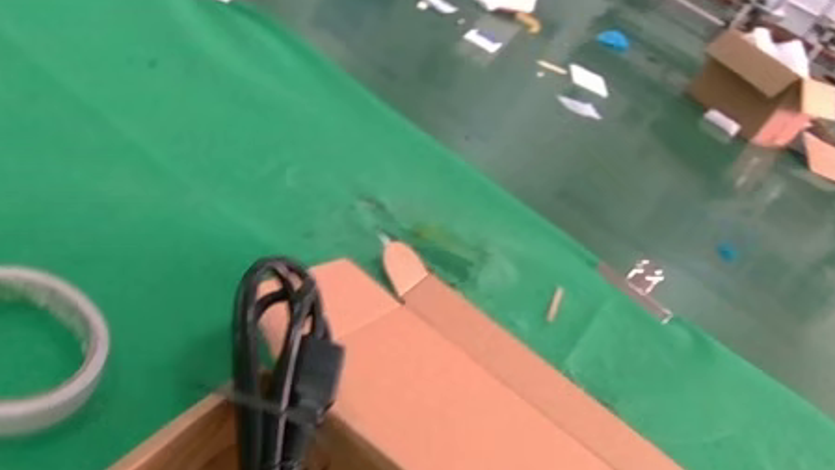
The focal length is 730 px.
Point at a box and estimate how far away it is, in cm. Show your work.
Pixel: (744, 82)
Edges: (707, 64), (809, 124)
Span in pixels = sqrt((809 - 707)**2 + (124 - 64)**2) = 118 px
True span ~ 59.3 cm
Distance from the camera = focal length * true span / span in pixels = 730 * 59.3 / 118 = 366.9 cm
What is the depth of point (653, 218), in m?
2.81
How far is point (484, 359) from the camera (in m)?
0.49
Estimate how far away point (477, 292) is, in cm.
54.8
